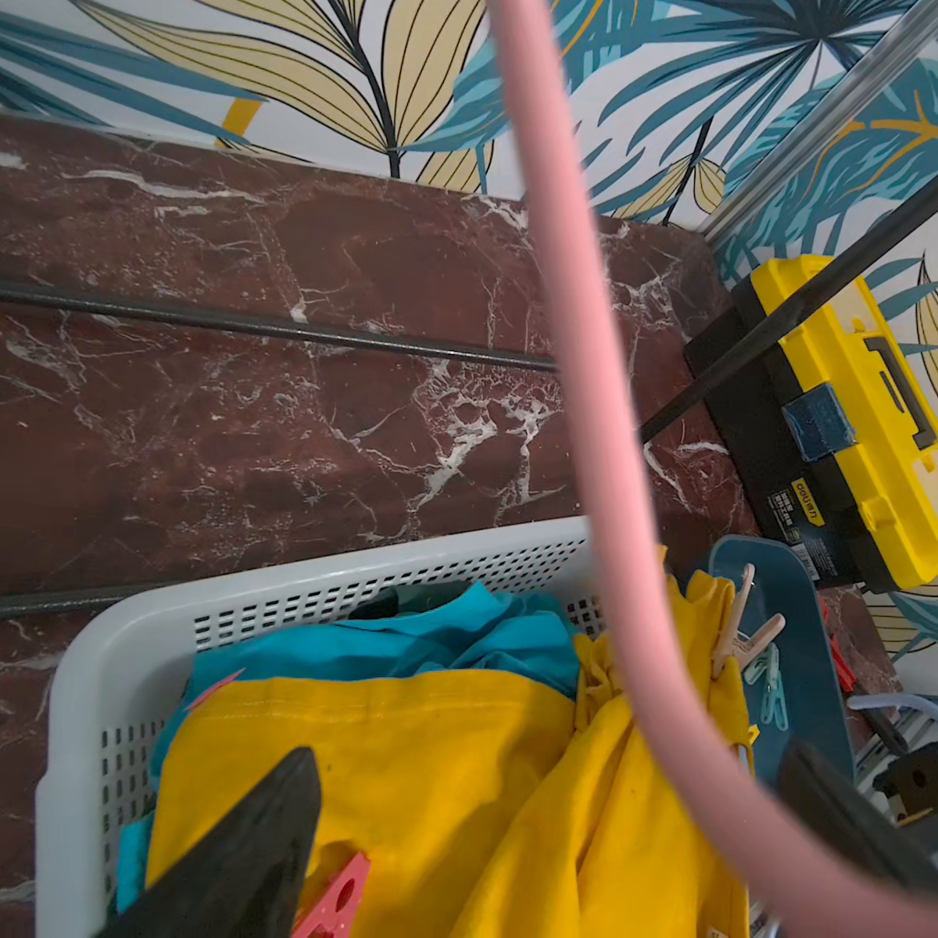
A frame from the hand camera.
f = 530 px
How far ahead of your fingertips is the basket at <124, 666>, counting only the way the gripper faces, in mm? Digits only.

115

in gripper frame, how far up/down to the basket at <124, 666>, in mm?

down 97

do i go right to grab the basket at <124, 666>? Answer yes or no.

No.

